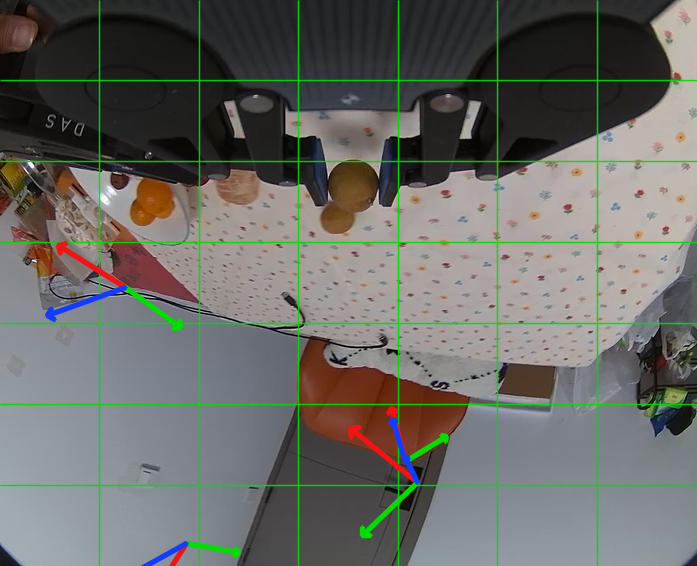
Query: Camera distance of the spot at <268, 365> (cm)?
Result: about 154.7 cm
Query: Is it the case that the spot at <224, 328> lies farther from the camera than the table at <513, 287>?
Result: yep
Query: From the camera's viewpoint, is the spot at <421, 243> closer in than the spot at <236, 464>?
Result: yep
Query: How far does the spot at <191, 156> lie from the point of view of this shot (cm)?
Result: about 8.6 cm
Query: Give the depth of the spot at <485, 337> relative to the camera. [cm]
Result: about 37.8 cm
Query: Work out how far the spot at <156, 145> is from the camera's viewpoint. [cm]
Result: about 7.2 cm
